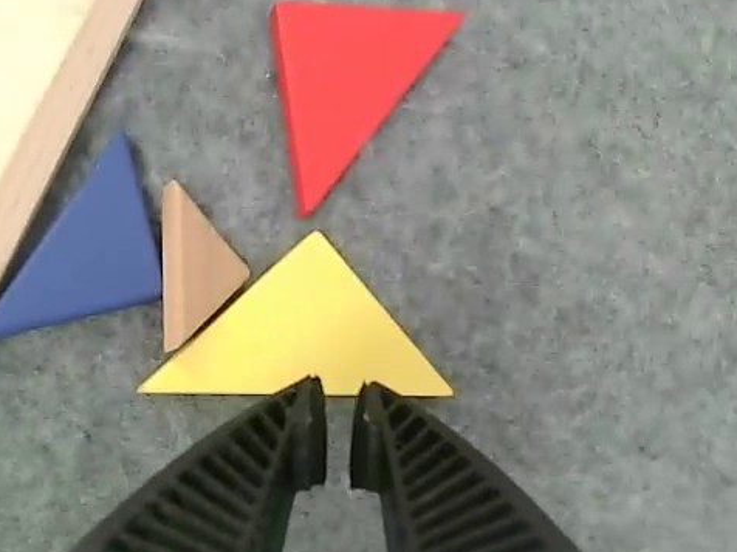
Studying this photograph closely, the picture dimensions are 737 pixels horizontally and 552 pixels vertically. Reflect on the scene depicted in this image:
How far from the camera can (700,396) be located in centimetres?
27.7

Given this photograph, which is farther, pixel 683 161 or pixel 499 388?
pixel 683 161

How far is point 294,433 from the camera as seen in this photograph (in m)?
0.115

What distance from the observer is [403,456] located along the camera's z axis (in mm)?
111

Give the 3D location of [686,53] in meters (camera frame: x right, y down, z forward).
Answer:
(0.133, -0.093, 0.298)

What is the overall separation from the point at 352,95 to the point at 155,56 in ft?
0.198

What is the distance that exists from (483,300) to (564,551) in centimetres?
16.0

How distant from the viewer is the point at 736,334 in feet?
0.947

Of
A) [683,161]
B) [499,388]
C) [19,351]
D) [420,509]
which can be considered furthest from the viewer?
[683,161]

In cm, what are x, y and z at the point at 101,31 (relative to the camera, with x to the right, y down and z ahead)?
(-7.6, -6.9, 20.0)

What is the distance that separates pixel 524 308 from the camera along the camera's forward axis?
9.87 inches

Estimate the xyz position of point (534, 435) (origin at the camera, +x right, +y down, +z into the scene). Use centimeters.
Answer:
(5.8, 5.5, 24.5)

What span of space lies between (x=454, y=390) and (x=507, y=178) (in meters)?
0.079

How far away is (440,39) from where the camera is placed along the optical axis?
24.0 cm

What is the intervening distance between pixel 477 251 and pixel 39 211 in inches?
5.49

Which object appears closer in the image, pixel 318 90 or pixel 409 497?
pixel 409 497

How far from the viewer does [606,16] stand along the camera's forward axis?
283 mm

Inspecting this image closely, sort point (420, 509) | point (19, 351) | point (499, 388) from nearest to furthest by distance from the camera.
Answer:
point (420, 509) < point (19, 351) < point (499, 388)

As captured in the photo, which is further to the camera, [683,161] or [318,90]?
[683,161]

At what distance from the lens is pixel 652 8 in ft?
0.963

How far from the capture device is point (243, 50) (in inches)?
8.73

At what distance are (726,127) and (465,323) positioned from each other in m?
0.155

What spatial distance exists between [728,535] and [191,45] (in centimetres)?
26.3
